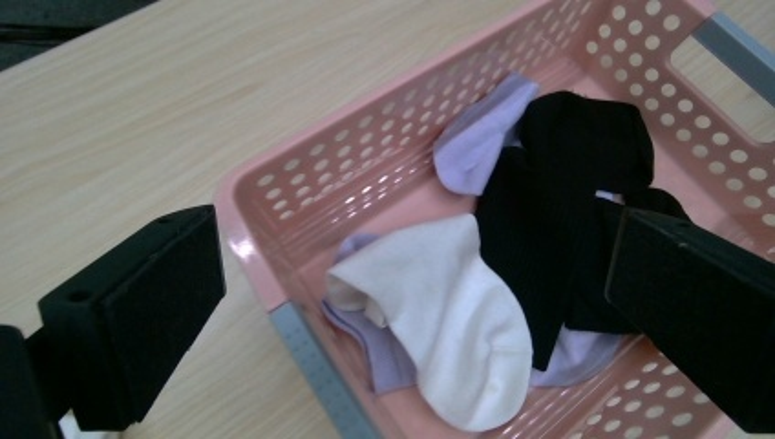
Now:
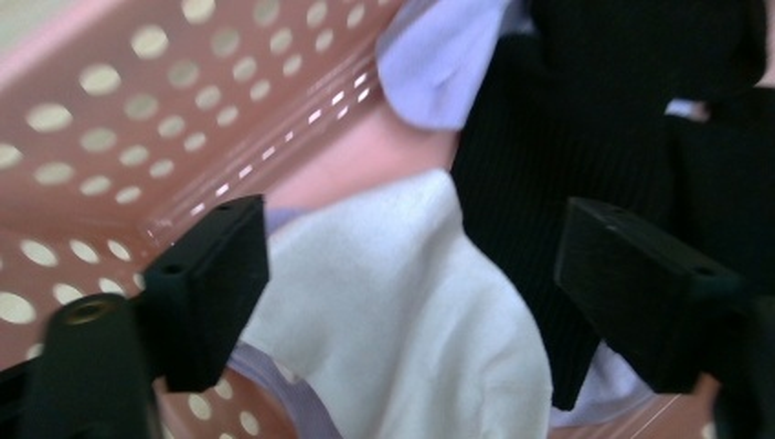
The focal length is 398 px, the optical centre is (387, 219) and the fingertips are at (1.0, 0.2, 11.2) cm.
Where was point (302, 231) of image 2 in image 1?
[396, 237]
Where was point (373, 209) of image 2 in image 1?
[434, 229]
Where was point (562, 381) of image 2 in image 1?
[538, 348]
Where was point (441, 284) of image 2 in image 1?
[466, 284]
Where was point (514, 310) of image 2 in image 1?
[509, 301]
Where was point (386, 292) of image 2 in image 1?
[439, 277]
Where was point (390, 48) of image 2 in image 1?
[442, 148]
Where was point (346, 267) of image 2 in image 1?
[418, 259]
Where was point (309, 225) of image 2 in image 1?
[400, 234]
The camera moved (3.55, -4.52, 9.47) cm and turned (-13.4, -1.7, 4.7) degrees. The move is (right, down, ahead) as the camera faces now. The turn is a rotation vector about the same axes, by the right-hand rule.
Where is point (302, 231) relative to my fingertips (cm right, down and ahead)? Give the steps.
Same point in image 1: (396, 237)
Lens distortion: small
With the camera's turn undone = (396, 237) rotated by (13.4, 1.7, -4.7) degrees = (406, 142)
Parallax in x = 406 - 302 = 104 px
Pixels from centre = 406 - 387 = 19 px
Depth = (focal length * move right - pixels from centre * move ahead) / parallax = (398 * 3.55 - 19 * 9.47) / 104 = (1412.9 - 179.93) / 104 = 1232.97 / 104 = 11.9 cm
Right of the camera = (x - centre x) * depth / focal length = (302 - 387) * 11.9 / 398 = -2.5 cm
Down from the camera = (y - centre y) * depth / focal length = (231 - 219) * 11.9 / 398 = 0.4 cm
Offset = (right, down, depth) - fingertips = (-2.5, 0.4, 11.9) - (1.0, 0.2, 11.2) = (-3.5, 0.2, 0.7) cm
Would closing now pinch that exact spot? maybe
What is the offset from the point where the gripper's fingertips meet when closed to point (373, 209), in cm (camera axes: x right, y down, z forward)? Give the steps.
Same point in image 1: (434, 229)
Lens distortion: small
With the camera's turn undone = (434, 229) rotated by (13.4, 1.7, -4.7) degrees = (444, 130)
Parallax in y = 130 - 209 = -79 px
Pixels from centre = 130 - 219 = -89 px
Depth = (focal length * move down - pixels from centre * move ahead) / parallax = (398 * (-4.52) - (-89) * 9.47) / (-79) = (-1798.96 - (-842.83)) / (-79) = -956.13 / (-79) = 12.1 cm
Right of the camera = (x - centre x) * depth / focal length = (373 - 387) * 12.1 / 398 = -0.4 cm
Down from the camera = (y - centre y) * depth / focal length = (209 - 219) * 12.1 / 398 = -0.3 cm
Offset = (right, down, depth) - fingertips = (-0.4, -0.3, 12.1) - (1.0, 0.2, 11.2) = (-1.4, -0.5, 0.9) cm
Would closing now pinch that exact spot? maybe
